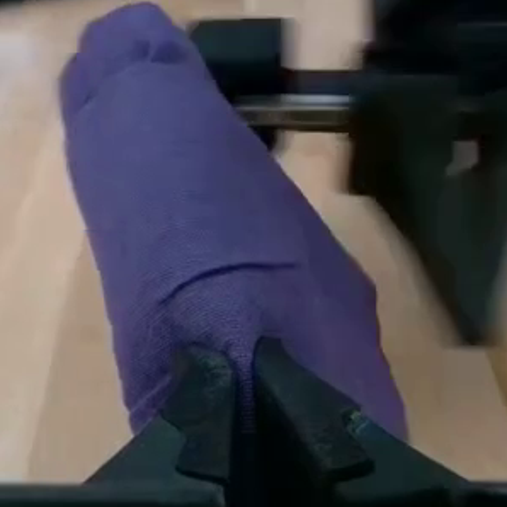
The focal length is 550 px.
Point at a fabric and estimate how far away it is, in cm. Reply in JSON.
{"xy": [228, 269], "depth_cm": 10.3}
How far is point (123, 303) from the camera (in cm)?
10.9
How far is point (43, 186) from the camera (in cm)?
36.7
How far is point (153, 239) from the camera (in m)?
0.108
